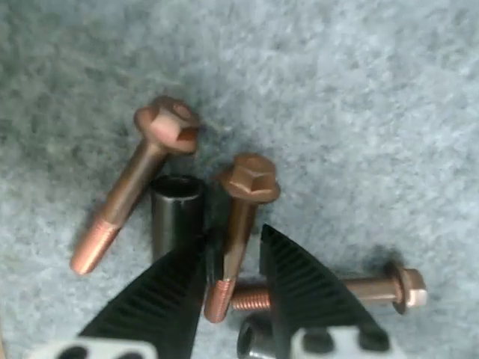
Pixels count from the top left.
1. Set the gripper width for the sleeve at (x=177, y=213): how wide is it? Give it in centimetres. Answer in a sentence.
For the sleeve at (x=177, y=213), the width is 1.7 centimetres.
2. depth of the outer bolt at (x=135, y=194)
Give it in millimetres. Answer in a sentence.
The camera is separated from the outer bolt at (x=135, y=194) by 111 millimetres.
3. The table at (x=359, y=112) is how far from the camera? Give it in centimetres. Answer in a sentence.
Along the camera's viewing axis, the table at (x=359, y=112) is 11.2 centimetres out.
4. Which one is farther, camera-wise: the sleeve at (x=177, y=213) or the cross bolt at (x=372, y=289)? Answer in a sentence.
Comparing the cross bolt at (x=372, y=289) and the sleeve at (x=177, y=213), the more distant object is the cross bolt.
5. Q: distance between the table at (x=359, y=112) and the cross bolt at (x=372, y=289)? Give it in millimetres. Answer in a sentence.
The distance separating the table at (x=359, y=112) and the cross bolt at (x=372, y=289) is roughly 69 millimetres.
